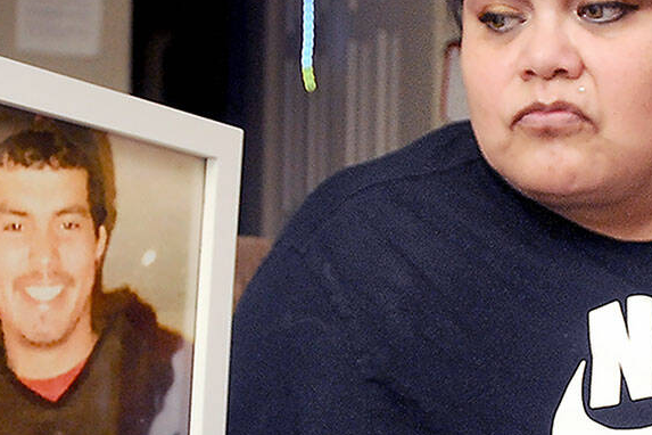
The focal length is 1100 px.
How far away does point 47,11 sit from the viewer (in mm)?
2783

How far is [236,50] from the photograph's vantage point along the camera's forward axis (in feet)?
10.9

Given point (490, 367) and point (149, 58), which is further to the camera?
point (149, 58)

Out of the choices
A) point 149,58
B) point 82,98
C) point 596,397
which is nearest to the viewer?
point 82,98

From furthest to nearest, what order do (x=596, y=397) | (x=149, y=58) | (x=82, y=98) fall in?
(x=149, y=58)
(x=596, y=397)
(x=82, y=98)

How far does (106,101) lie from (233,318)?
0.35 metres

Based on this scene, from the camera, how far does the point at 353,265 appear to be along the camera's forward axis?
0.77m

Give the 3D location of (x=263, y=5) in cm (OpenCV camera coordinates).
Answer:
(-17, -60, 322)

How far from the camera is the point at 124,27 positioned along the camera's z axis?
9.18 ft

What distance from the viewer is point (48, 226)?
474mm

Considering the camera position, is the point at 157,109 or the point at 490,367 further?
the point at 490,367

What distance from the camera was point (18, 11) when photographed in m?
2.77

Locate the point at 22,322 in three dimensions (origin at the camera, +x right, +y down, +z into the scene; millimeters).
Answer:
(-126, 44, 466)

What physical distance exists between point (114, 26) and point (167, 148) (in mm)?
2344

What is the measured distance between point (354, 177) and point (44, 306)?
1.29 ft

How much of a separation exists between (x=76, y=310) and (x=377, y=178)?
38 centimetres

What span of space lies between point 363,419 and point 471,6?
0.94 ft

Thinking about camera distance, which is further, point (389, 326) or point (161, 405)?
point (389, 326)

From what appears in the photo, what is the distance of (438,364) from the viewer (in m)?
0.73

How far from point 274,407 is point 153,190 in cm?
25

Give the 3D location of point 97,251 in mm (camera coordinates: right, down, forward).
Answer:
(-100, 15, 492)

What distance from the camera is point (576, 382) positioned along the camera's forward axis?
0.72 metres

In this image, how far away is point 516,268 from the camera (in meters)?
0.77
